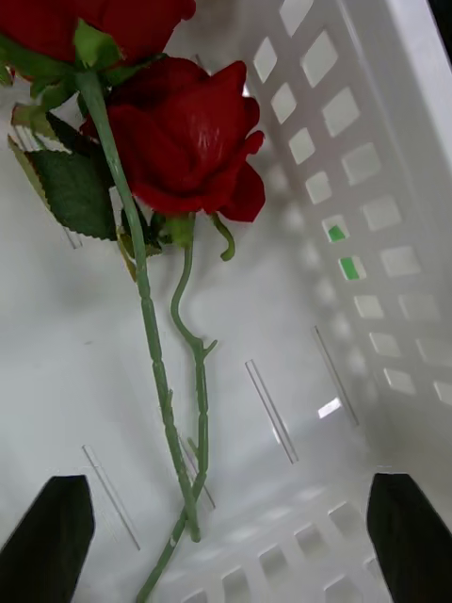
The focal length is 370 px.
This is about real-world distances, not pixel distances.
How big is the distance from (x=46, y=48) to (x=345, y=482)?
0.272m

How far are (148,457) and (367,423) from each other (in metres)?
0.141

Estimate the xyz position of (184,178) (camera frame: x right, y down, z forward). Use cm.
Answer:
(-1.6, -5.2, 15.6)

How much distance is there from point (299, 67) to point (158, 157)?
0.089 m

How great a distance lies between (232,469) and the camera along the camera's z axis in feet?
0.748

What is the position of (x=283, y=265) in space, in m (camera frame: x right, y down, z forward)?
(0.039, -0.023, 0.228)

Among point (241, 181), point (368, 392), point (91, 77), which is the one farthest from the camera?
point (368, 392)

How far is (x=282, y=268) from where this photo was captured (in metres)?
0.228

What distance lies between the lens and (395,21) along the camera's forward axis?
131 mm

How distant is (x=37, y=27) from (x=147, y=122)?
0.045 meters

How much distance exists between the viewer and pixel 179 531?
222 millimetres

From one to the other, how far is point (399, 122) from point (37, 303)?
196mm

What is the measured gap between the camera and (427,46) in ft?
0.430

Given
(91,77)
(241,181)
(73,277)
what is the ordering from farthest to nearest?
(73,277)
(241,181)
(91,77)

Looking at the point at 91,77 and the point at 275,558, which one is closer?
the point at 91,77

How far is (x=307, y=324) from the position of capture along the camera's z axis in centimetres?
23.3

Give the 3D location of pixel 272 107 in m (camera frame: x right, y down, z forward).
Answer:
(0.029, -0.111, 0.209)

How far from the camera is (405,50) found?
13.2 centimetres

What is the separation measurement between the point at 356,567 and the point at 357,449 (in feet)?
0.220

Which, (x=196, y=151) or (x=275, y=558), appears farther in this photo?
(x=275, y=558)

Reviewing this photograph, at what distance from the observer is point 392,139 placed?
15.3 centimetres

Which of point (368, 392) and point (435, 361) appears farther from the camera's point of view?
point (368, 392)

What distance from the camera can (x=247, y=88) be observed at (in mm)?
220
